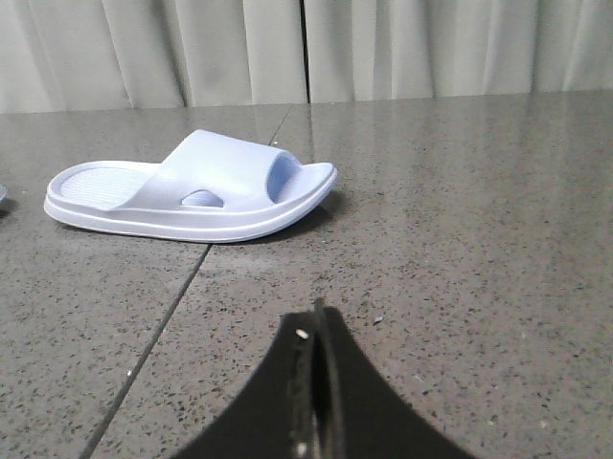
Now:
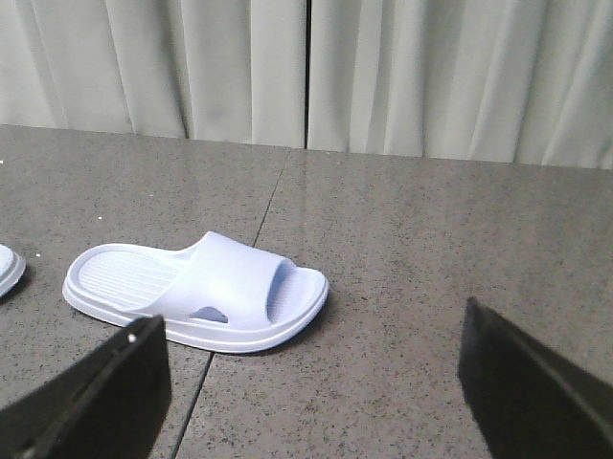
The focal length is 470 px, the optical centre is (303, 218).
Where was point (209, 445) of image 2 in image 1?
[205, 315]
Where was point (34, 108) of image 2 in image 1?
[30, 93]
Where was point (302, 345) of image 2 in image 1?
[312, 232]
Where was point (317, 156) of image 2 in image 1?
[322, 106]
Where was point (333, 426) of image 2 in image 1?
[353, 289]
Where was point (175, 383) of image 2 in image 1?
[167, 270]
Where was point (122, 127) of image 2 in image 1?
[119, 103]
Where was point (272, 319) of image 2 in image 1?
[275, 200]
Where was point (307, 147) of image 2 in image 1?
[311, 101]
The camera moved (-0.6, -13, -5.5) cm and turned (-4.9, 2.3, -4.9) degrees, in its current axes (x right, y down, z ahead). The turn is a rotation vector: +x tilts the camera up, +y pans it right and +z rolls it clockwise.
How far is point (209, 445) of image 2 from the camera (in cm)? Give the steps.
Same point in image 1: (205, 315)
Lens distortion: small
Corrected for the turn = (205, 315) rotated by (4.9, -2.3, 4.9) degrees = (180, 265)
Parallax in y = 265 - 445 = -180 px
Pixels from centre = 265 - 218 = 47 px
Depth = (focal length × move down - pixels from centre × move ahead) / parallax = (470 × (-13) - 47 × (-5.5)) / (-180) = (-6110 - (-258.5)) / (-180) = -5851.5 / (-180) = 32.5 cm
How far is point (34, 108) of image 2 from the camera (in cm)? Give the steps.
Same point in image 1: (30, 93)
Lens distortion: small
Corrected for the turn = (30, 93) rotated by (4.9, -2.3, 4.9) degrees = (10, 20)
Parallax in y = 20 - 108 = -88 px
Pixels from centre = 20 - 218 = -198 px
Depth = (focal length × move down - pixels from centre × move ahead) / parallax = (470 × (-13) - (-198) × (-5.5)) / (-88) = (-6110 - 1089) / (-88) = -7199 / (-88) = 81.8 cm
